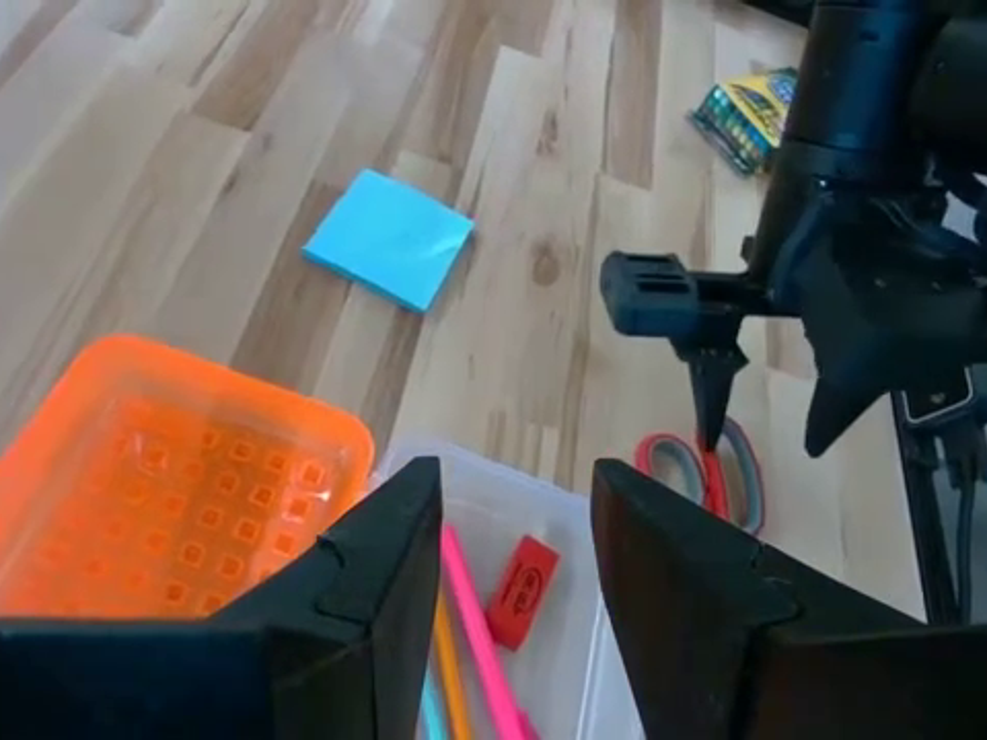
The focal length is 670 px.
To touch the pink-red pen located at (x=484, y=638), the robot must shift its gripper 0.1 inches to the left, 6.1 inches down and 5.6 inches forward.
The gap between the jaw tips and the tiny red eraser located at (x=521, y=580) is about 8.6 inches.
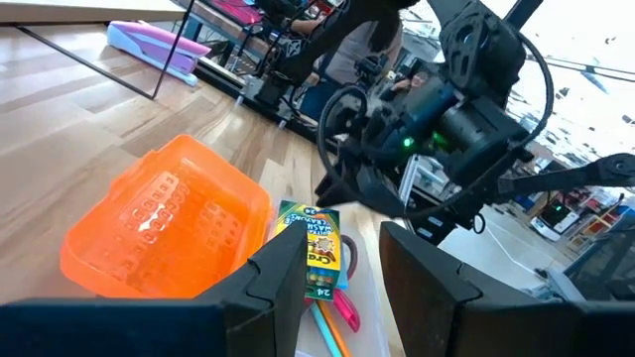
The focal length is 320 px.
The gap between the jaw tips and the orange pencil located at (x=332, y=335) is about 9.8 inches.
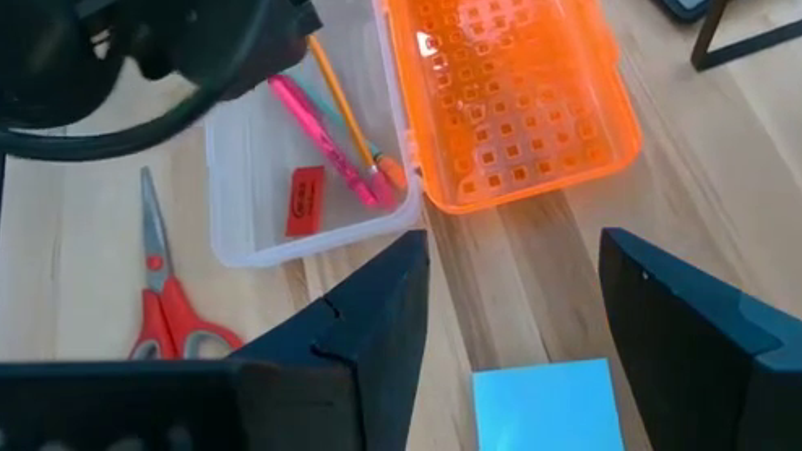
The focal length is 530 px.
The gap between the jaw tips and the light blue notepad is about 8.4 inches.
